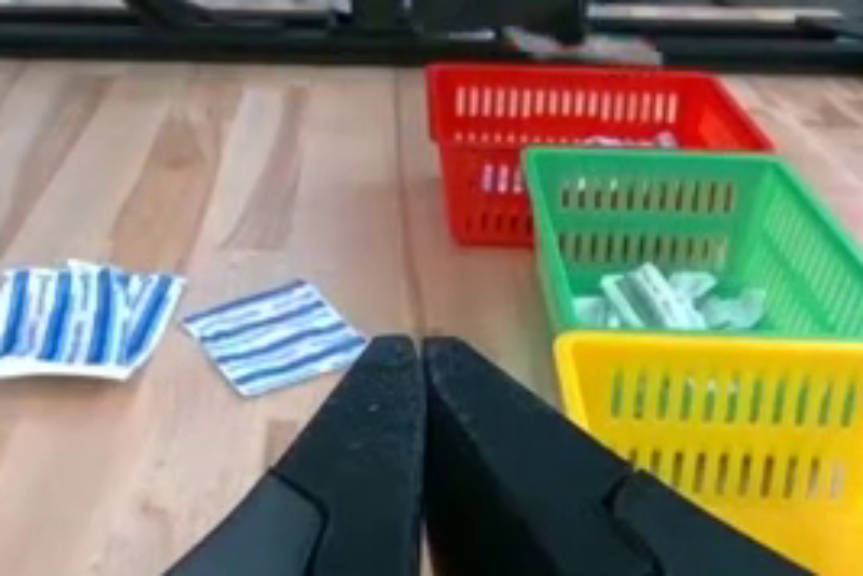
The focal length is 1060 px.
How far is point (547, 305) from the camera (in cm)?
42.2
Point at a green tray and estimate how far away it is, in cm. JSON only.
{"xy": [715, 215], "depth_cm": 45.3}
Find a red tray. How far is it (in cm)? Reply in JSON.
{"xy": [509, 108], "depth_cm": 56.1}
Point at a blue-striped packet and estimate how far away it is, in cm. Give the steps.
Pixel: (276, 338)
Opposite edges: (216, 358), (342, 316)
Size in pixels = sqrt((342 - 216)^2 + (358 - 316)^2) = 133 px
True size ≈ 5.6 cm
Depth = focal length * true size / size in pixels = 1060 * 5.6 / 133 = 44.6 cm
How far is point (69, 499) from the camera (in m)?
0.33
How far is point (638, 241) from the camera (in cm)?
45.7
